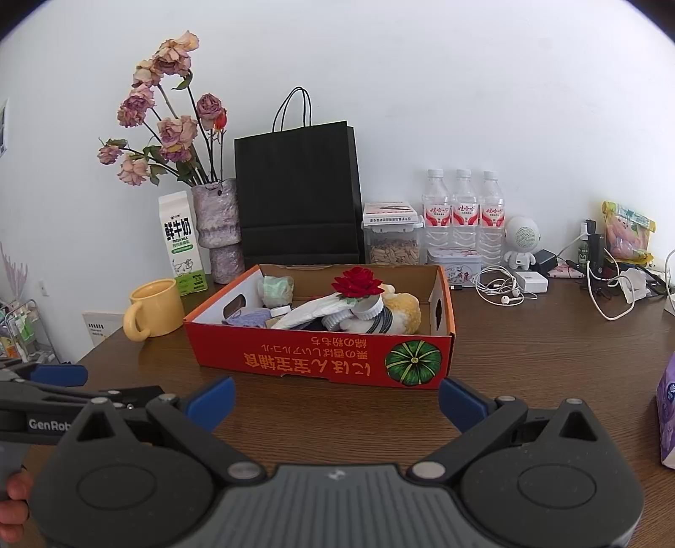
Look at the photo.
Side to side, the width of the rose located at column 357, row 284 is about 5.0cm.
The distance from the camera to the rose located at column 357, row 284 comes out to 37.4cm.
